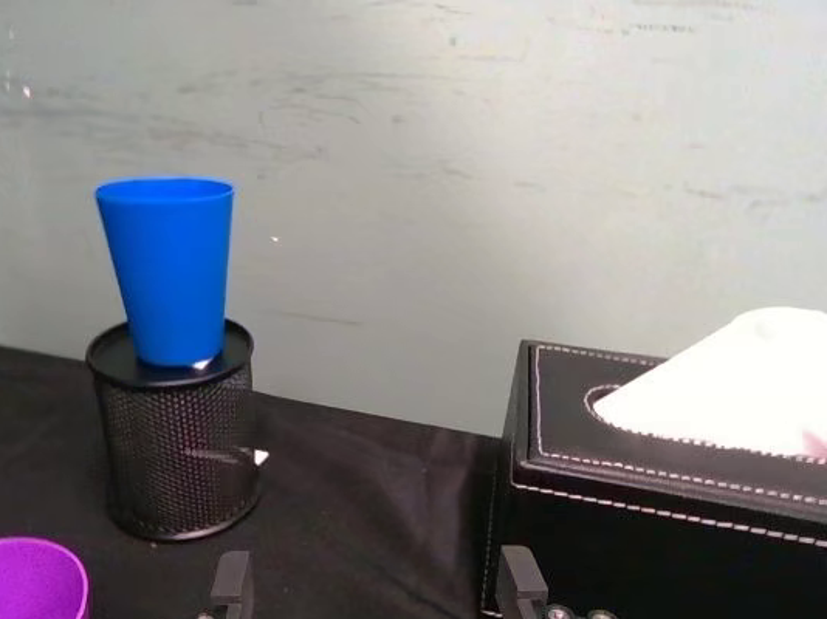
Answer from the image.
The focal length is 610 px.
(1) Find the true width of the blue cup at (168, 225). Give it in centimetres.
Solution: 5.0 cm.
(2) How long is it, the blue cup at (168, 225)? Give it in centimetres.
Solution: 9.6 cm.
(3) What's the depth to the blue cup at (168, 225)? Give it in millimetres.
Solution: 259 mm.
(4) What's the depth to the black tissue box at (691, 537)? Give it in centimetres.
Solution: 22.6 cm.
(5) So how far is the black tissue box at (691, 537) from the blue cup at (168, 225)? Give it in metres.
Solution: 0.241 m.
